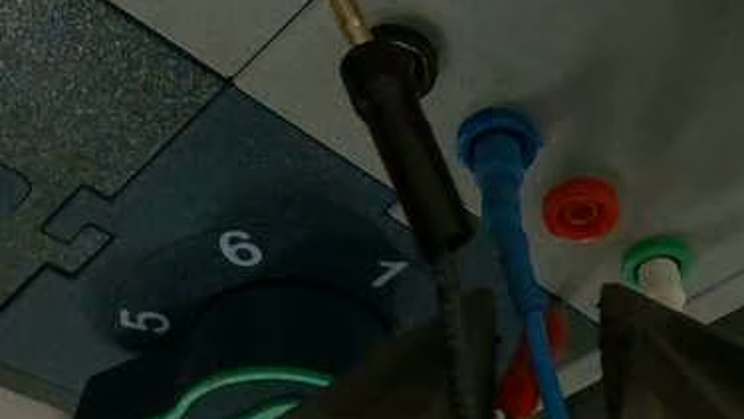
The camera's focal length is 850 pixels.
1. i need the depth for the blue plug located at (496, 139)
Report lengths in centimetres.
13.9 centimetres
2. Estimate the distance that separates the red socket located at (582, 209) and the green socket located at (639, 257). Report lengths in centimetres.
1.7 centimetres
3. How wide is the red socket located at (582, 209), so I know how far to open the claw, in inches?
0.5 inches
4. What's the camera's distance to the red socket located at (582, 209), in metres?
0.155 metres
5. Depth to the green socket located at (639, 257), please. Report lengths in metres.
0.162 metres
